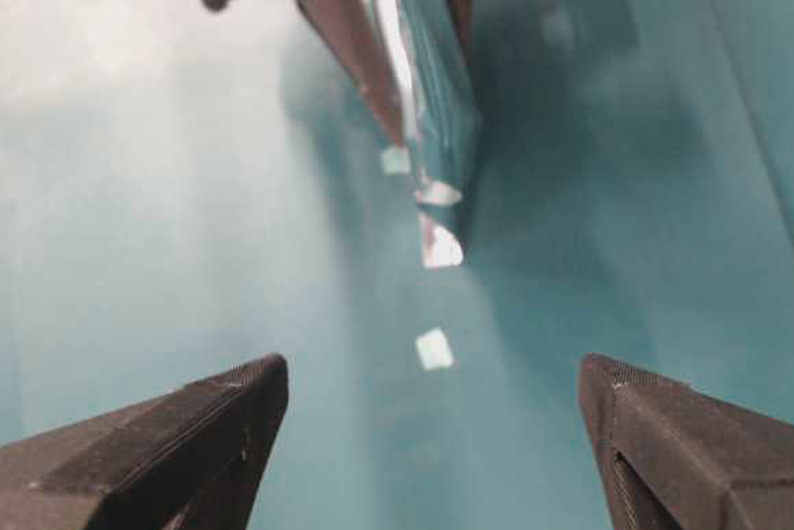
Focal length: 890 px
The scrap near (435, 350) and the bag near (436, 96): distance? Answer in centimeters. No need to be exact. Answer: 15
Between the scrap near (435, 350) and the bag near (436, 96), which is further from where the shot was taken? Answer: scrap
